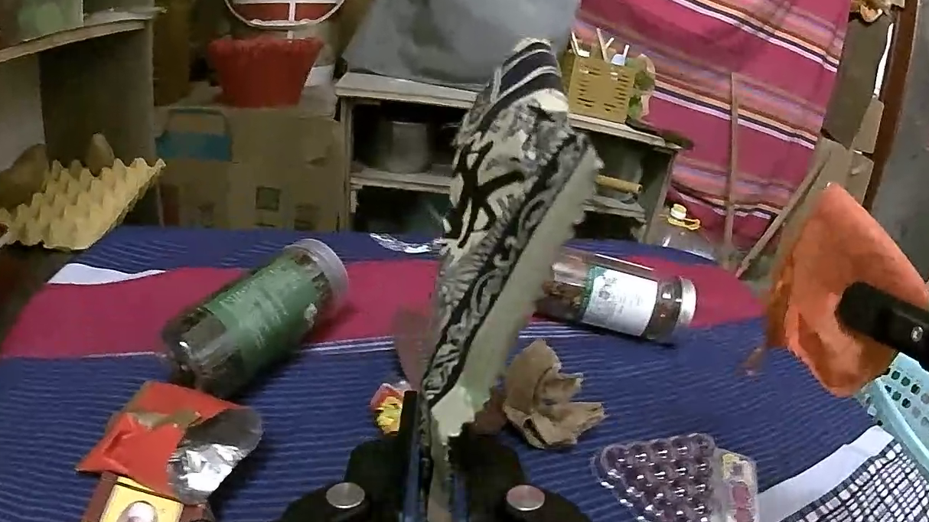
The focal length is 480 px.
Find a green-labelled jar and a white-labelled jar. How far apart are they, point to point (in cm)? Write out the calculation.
Green-labelled jar: pixel (259, 323), depth ≈ 26.3 cm
White-labelled jar: pixel (624, 300), depth ≈ 34.7 cm
Offset in the image plane ≈ 25.0 cm
Depth offset = 34.7 - 26.3 = 8.4 cm
Total distance = √(offset in the image plane² + depth offset²) = √(25.0² + 8.4²) = 26.4 cm
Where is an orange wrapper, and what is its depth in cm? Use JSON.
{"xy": [832, 284], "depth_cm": 13.9}
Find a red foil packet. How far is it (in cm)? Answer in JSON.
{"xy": [165, 438], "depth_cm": 17.9}
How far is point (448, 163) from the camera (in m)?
1.12
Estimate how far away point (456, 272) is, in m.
0.10
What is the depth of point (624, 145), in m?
1.01
